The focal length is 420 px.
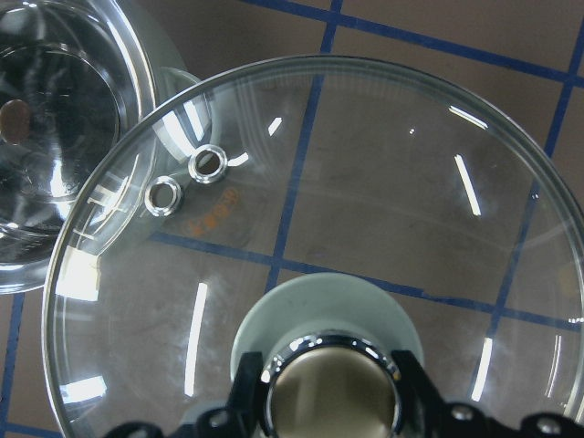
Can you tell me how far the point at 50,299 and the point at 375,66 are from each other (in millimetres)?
196

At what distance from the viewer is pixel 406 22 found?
0.393 meters

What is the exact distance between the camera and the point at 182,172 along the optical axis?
23.1 cm

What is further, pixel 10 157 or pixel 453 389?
pixel 453 389

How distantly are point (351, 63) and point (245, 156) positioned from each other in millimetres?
78

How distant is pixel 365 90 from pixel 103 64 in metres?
0.244

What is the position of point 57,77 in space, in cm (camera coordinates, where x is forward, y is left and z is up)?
(35.2, 20.1, 11.7)

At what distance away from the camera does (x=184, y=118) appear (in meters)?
0.214

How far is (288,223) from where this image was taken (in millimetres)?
337

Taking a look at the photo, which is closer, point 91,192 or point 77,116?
point 91,192

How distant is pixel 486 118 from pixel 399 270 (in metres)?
0.210

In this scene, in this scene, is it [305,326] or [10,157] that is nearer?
[305,326]

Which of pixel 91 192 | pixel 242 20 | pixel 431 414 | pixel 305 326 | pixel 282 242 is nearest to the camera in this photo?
pixel 431 414

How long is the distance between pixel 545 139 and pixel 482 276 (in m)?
0.157

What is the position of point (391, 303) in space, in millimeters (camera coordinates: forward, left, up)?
(160, -35, -33)

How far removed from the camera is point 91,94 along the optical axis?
0.356 meters

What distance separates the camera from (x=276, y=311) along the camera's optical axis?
0.157 m

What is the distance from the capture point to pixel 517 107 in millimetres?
408

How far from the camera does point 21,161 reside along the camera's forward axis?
0.361m

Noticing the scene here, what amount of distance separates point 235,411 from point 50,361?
0.446 ft

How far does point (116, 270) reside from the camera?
0.233m

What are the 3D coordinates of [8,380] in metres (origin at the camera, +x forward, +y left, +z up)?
(0.436, 0.301, -0.172)

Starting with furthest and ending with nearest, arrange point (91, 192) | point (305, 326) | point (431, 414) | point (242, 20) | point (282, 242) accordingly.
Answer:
1. point (242, 20)
2. point (282, 242)
3. point (91, 192)
4. point (305, 326)
5. point (431, 414)
